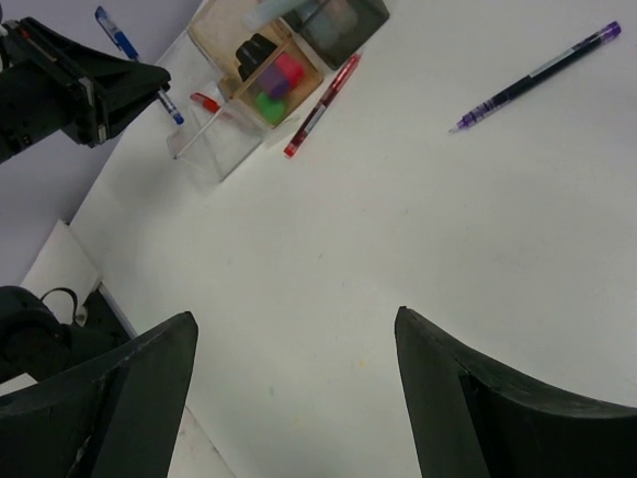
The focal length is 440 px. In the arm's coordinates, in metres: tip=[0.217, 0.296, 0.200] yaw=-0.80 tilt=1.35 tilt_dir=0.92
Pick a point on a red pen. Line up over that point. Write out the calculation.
Red pen: at (353, 63)
Going straight down, the gripper lands at: (451, 384)
Offset right in the image ~ -0.042 m
Offset up in the image ~ 0.296 m
Image right, in the arm's axes = (cos(yaw), sin(yaw)) = (cos(-0.80), sin(-0.80)) = (0.697, -0.717)
Image up, in the arm's axes = (-sin(yaw), cos(yaw)) = (0.717, 0.697)
Move = offset right * image right + offset up * image up = -0.042 * (0.697, -0.717) + 0.296 * (0.717, 0.697) = (0.183, 0.236) m
Goal = tip + move = (0.217, 0.296) + (0.183, 0.236) = (0.400, 0.532) m
Distance to move = sqrt(0.183**2 + 0.236**2) = 0.299 m
Lined up before the move (within 0.02 m)? 0.299 >= 0.02, so no
